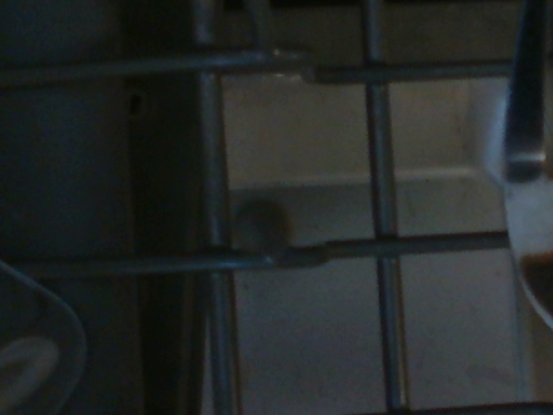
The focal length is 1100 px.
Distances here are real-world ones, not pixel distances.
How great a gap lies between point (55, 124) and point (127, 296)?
0.03 metres

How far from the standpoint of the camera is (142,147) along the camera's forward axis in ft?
0.72

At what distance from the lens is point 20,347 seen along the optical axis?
0.18 meters

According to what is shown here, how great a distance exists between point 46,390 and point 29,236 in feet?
0.09

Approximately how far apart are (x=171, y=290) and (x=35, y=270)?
0.05 meters

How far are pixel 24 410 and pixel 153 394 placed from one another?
4.2cm

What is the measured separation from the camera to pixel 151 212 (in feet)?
0.72

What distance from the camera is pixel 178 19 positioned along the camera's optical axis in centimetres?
22.4

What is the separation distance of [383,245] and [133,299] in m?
0.04

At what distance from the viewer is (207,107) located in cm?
17.5

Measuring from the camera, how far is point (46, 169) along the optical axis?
7.41 inches

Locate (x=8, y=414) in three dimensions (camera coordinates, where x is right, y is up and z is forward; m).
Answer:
(-0.042, -0.032, 0.180)

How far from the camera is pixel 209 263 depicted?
0.17m

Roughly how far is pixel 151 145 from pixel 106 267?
0.05 m

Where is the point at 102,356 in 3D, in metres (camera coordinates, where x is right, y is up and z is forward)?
(-0.029, -0.025, 0.187)

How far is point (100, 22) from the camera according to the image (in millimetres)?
190

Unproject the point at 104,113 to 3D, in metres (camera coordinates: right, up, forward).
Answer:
(-0.029, 0.016, 0.191)

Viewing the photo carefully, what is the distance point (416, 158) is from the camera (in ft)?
1.88
